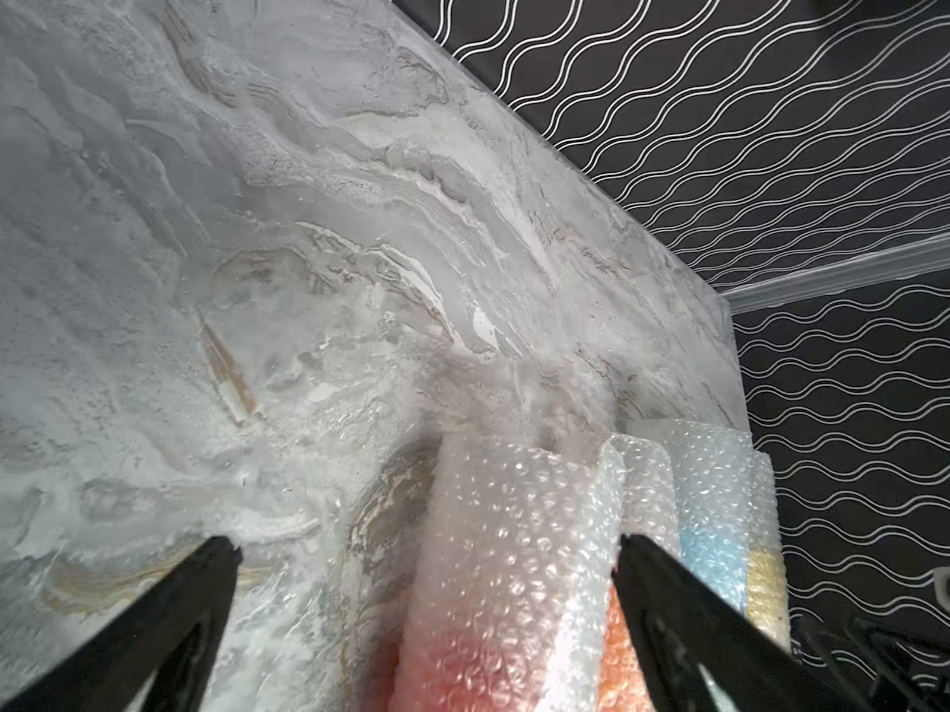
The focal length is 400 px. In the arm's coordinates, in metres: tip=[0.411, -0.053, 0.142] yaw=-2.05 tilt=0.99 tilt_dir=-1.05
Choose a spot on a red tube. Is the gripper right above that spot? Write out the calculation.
Red tube: pixel (491, 556)
Going straight down, the gripper lands at: (261, 521)
Offset right in the image ≈ 0.088 m
Offset up in the image ≈ -0.015 m
Image right, in the arm's axes = (cos(yaw), sin(yaw)) = (cos(-2.05), sin(-2.05)) = (-0.461, -0.887)
Image up, in the arm's axes = (-sin(yaw), cos(yaw)) = (0.887, -0.461)
Move = offset right × image right + offset up × image up = 0.088 × (-0.461, -0.887) + (-0.015) × (0.887, -0.461) = (-0.054, -0.071) m
Goal = tip + move = (0.411, -0.053) + (-0.054, -0.071) = (0.357, -0.124) m
Distance to move = √((-0.054)² + (-0.071)²) = 0.089 m
Lined up (within 0.02 m)? 0.089 ≥ 0.02, so no
